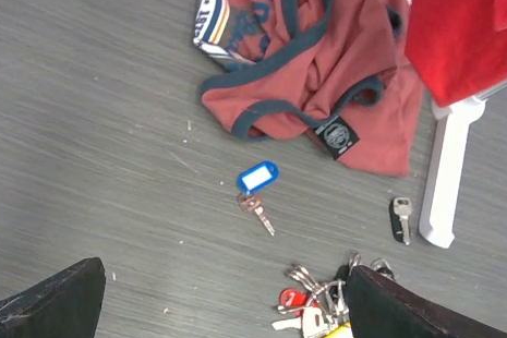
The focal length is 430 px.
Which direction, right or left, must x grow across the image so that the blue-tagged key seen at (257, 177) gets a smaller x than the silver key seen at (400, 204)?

right

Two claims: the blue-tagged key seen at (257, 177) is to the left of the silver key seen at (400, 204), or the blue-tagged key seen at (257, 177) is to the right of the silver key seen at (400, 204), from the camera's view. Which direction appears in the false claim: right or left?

right

